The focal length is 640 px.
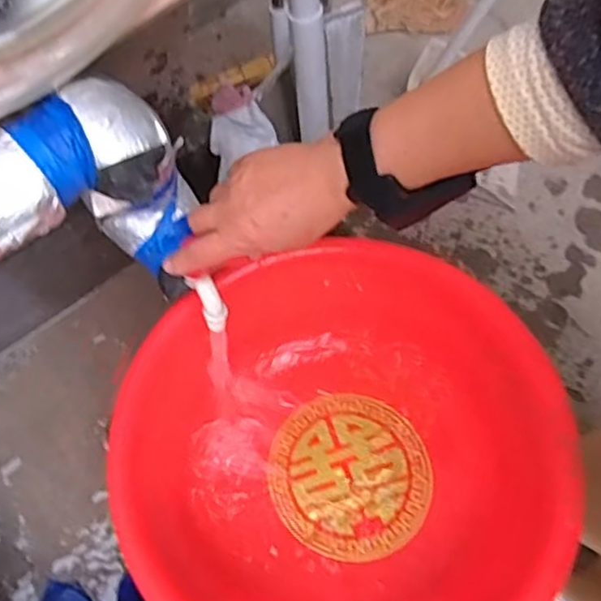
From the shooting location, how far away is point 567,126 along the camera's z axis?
0.35 m

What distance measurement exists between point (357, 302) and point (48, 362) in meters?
0.42

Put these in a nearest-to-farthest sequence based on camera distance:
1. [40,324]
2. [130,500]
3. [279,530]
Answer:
[130,500] < [279,530] < [40,324]

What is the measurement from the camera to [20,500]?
0.78 m

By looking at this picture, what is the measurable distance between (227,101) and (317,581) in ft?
1.64

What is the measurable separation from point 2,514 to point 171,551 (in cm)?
32.1

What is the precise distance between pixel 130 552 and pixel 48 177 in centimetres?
32.2

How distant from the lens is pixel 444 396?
0.67m

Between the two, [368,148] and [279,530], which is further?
[279,530]

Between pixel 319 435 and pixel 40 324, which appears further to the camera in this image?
pixel 40 324

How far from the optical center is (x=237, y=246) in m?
0.45

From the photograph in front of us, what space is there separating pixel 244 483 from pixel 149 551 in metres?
0.13

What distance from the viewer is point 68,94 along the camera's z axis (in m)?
0.40

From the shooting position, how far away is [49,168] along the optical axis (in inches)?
15.37

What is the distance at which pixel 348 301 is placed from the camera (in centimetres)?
66.7

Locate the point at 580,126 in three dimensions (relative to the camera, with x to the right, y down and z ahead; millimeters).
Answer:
(139, -90, 344)

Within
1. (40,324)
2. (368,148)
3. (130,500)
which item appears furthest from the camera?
(40,324)

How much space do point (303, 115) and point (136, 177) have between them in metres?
0.37

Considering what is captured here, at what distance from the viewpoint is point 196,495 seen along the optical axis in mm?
639

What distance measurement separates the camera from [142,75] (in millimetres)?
592

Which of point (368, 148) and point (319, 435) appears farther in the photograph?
point (319, 435)

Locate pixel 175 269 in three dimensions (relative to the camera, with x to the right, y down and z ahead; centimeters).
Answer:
(-9.8, -2.5, 48.0)

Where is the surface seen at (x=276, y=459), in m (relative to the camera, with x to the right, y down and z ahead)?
(-0.030, 0.156, 0.661)
